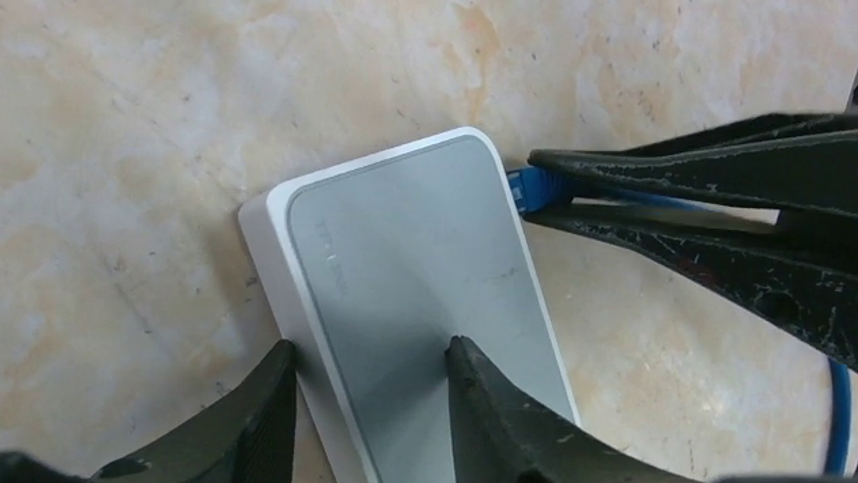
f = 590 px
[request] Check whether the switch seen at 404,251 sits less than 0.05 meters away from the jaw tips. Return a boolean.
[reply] true
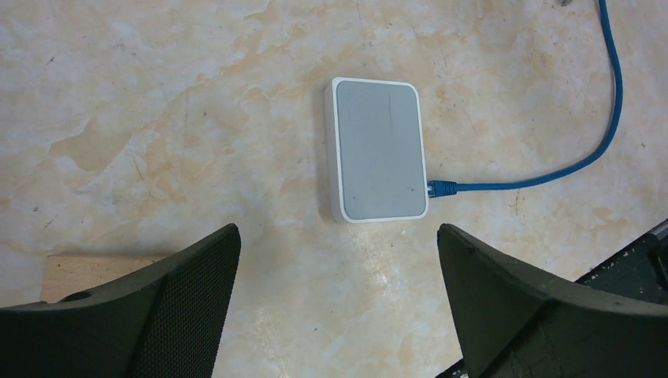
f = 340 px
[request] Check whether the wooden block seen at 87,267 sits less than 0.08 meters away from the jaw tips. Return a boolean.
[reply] false
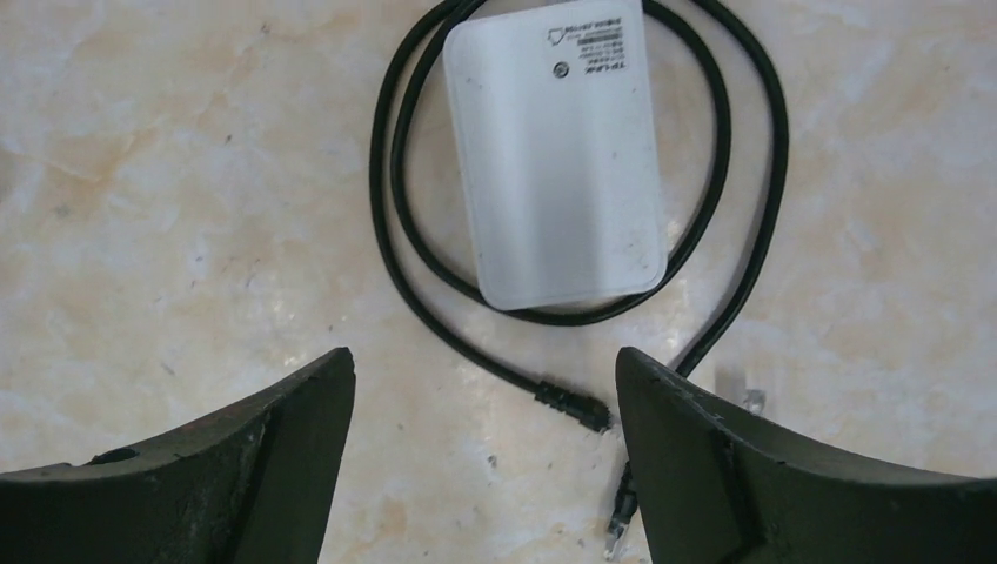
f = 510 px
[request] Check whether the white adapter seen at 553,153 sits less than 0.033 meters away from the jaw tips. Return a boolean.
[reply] false
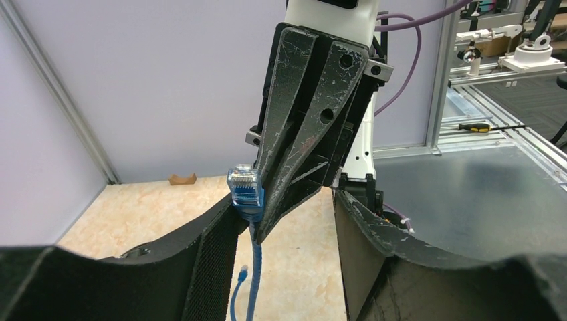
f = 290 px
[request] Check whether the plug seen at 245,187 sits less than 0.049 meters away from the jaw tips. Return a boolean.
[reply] true
